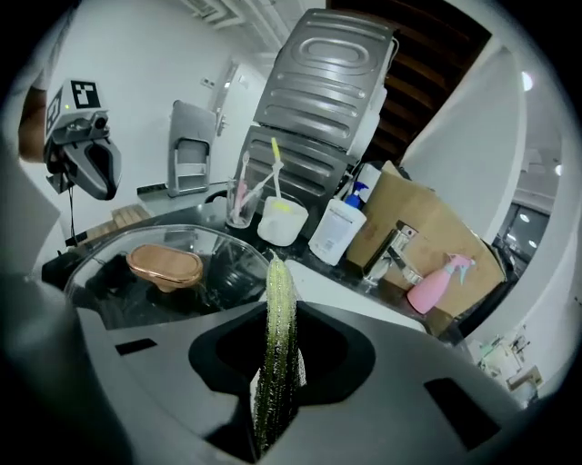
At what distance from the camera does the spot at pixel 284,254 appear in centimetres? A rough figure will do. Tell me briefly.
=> Maybe 30cm.
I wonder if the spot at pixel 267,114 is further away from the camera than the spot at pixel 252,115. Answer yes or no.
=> No
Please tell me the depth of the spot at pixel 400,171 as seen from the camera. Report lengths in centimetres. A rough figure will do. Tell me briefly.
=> I'd estimate 84cm.
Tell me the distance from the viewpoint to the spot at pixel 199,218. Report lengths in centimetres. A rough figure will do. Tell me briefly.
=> Looks like 29cm.
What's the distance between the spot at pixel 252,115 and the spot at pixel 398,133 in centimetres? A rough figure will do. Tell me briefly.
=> Around 242cm, point to point.
